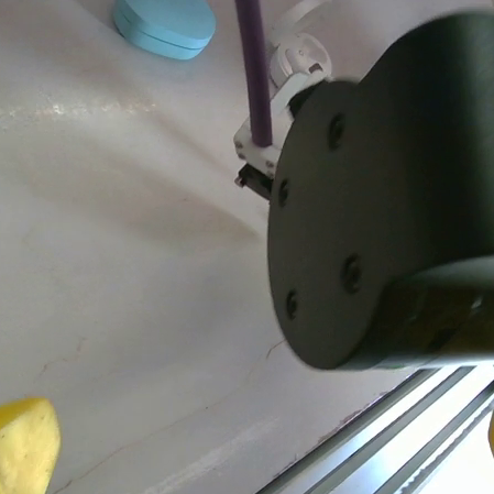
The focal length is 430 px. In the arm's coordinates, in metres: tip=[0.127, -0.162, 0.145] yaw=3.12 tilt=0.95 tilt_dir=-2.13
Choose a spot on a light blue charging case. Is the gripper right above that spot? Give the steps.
Light blue charging case: pixel (173, 25)
Going straight down, the gripper lands at: (101, 411)
Offset right in the picture ≈ 0.008 m
Offset up in the picture ≈ 0.209 m
Picture right, in the arm's axes = (cos(yaw), sin(yaw)) = (cos(3.12), sin(3.12)) = (-1.000, 0.022)
Picture up, in the arm's axes = (-sin(yaw), cos(yaw)) = (-0.022, -1.000)
Move = offset right × picture right + offset up × picture up = 0.008 × (-1.000, 0.022) + 0.209 × (-0.022, -1.000) = (-0.013, -0.209) m
New position = tip + move = (0.127, -0.162) + (-0.013, -0.209) = (0.114, -0.371) m
Distance to move = √((-0.013)² + (-0.209)²) = 0.209 m
Lined up (within 0.02 m)? 0.209 ≥ 0.02, so no
